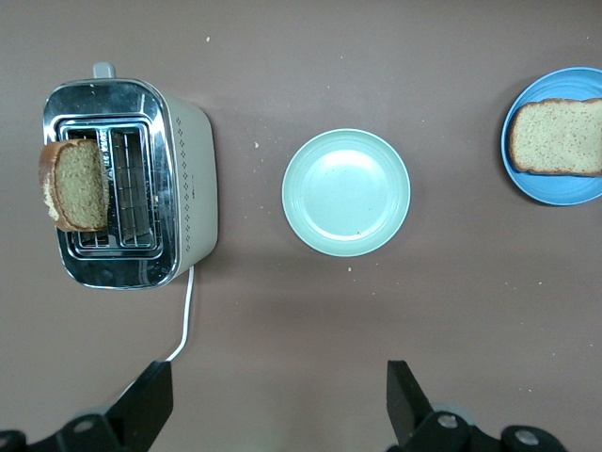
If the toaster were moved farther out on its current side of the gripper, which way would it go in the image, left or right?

left

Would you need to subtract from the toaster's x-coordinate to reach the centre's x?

no

